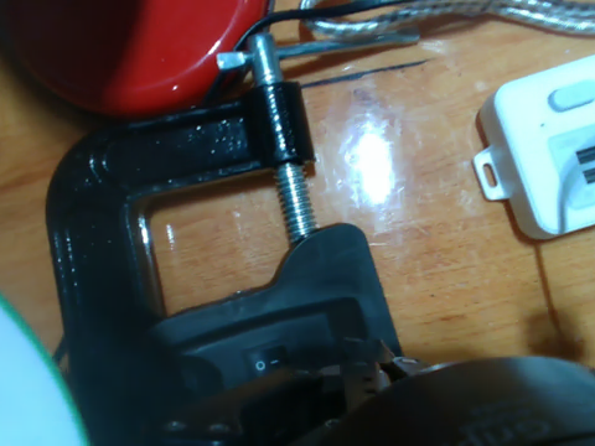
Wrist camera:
Is the clamp near (179, 268) nearer to the camera than point (22, 345), or the other way round?

Point (22, 345).

How far is the small switch near (260, 363) from me, looking through this camera? I need it in cm.

23.0 cm.

Please give distance of the clamp near (179, 268) from the small switch near (260, 363). I need it in cm.

8.1 cm.

is point (472, 254) further away than 60 cm from cam

No.

For the log: distance between point (51, 341) and point (110, 311)? I need it in cm.

5.6 cm.

depth of point (326, 76)
I need it in cm.

28.8 cm.

Could you estimate how far point (51, 341) is from the camera? I need it in cm.

28.9 cm.

